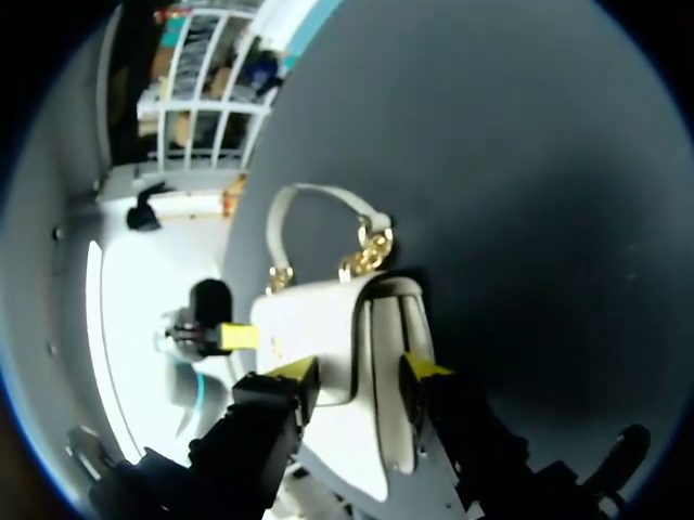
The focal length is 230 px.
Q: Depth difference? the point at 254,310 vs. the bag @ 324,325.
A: Roughly 11.5 centimetres.
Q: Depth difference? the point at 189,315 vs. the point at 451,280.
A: Roughly 15.7 centimetres.
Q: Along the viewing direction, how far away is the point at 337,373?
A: Roughly 10.0 centimetres.
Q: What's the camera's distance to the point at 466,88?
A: Roughly 8.3 centimetres.
